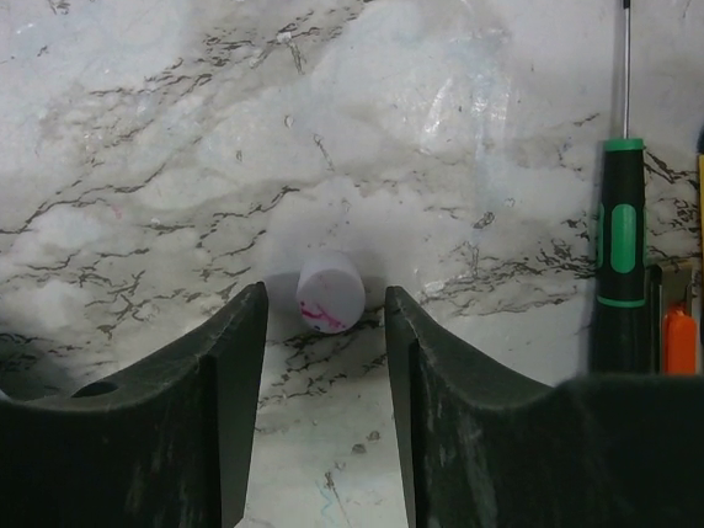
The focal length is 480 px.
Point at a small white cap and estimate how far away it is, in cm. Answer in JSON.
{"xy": [331, 288], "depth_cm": 13.7}
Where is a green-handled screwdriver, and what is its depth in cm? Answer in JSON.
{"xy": [620, 227], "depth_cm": 14.5}
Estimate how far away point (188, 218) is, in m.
0.15
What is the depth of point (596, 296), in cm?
16.1
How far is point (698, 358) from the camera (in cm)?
16.0
